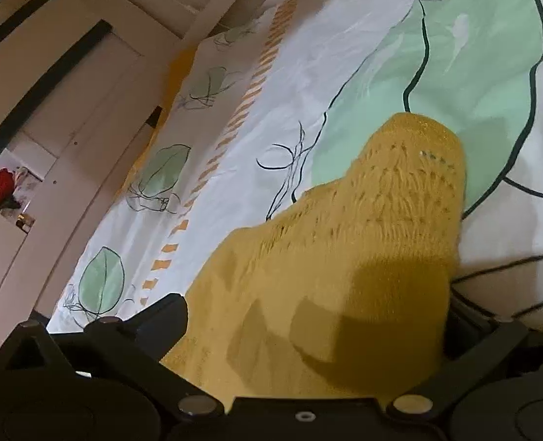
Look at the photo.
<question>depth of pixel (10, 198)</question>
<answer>0.868 m</answer>
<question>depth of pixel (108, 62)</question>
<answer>1.031 m</answer>
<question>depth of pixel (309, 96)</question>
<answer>0.403 m</answer>
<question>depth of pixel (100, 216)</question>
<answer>0.941 m</answer>
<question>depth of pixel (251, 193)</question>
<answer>0.382 m</answer>
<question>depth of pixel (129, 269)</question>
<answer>0.636 m</answer>
